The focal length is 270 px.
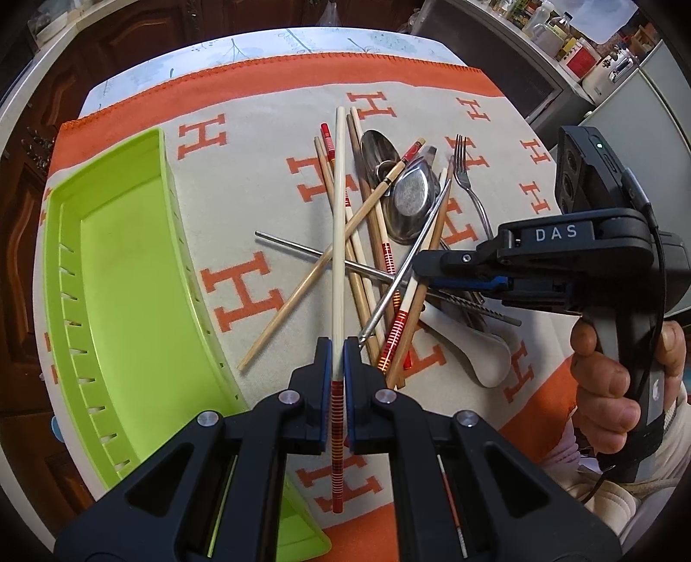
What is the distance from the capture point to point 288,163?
0.201m

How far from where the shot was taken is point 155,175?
0.169m

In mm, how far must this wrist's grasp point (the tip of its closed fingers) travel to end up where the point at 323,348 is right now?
20

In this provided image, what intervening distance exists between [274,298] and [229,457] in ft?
0.377

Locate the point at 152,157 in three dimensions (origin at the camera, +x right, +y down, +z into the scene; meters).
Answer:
(-0.143, -0.088, 0.154)

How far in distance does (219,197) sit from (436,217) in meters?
0.169

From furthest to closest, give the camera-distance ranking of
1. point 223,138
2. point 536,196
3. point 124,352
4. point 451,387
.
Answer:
1. point 536,196
2. point 223,138
3. point 451,387
4. point 124,352

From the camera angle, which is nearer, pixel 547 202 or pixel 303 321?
pixel 303 321

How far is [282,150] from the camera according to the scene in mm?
204

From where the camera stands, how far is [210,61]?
237 mm

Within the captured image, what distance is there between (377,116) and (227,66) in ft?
0.632

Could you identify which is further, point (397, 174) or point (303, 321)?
point (397, 174)

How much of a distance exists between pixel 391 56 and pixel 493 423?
46.8cm

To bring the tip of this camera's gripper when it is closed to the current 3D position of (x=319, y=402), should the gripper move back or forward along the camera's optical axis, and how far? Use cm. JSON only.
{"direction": "back", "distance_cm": 5.2}

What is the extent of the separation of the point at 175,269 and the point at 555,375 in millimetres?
364

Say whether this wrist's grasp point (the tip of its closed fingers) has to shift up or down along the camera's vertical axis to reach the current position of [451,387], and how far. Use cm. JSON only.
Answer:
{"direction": "down", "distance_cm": 5.3}

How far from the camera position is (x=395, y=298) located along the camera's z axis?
0.180 meters

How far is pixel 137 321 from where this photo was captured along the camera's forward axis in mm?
143

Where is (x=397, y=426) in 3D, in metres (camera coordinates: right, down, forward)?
(0.017, 0.044, 0.065)

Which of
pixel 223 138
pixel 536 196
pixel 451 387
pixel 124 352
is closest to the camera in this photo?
pixel 124 352

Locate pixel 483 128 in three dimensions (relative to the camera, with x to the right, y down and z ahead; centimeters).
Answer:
(19.3, -19.1, 27.9)

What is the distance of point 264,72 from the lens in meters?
0.232

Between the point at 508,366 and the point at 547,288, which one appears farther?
the point at 508,366

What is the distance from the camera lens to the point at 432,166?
0.761 ft

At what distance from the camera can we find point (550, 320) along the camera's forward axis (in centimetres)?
21.3

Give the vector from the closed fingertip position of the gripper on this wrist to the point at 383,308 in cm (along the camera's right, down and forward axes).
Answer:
(3.0, -1.1, 4.1)

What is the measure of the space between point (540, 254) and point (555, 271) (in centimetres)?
2.1
